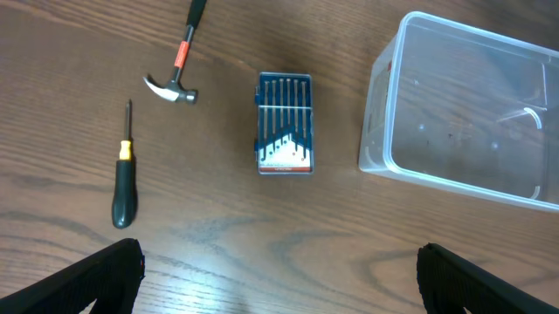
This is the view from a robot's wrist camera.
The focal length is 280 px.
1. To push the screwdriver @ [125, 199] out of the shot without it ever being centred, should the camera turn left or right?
Right
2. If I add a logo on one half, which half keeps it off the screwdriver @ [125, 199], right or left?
Right
